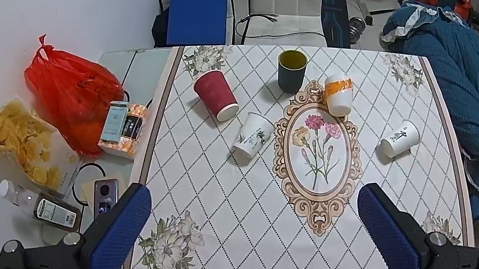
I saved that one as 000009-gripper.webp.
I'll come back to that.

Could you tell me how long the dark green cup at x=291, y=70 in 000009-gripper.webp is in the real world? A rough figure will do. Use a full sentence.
In real life, the dark green cup at x=291, y=70 in 000009-gripper.webp is about 122 mm long.
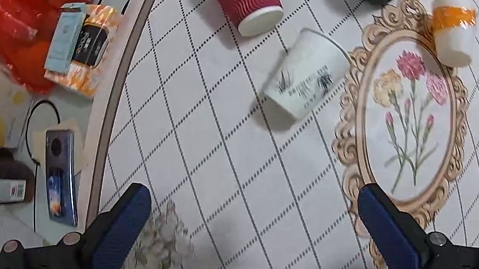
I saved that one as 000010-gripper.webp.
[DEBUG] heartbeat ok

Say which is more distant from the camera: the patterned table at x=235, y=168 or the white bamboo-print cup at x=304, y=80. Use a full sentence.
Seen from the camera, of the patterned table at x=235, y=168 and the white bamboo-print cup at x=304, y=80 the further one is the patterned table.
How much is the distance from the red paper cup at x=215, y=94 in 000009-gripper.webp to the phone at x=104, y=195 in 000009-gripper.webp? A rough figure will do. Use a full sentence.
Going straight from the red paper cup at x=215, y=94 in 000009-gripper.webp to the phone at x=104, y=195 in 000009-gripper.webp covers 387 mm.
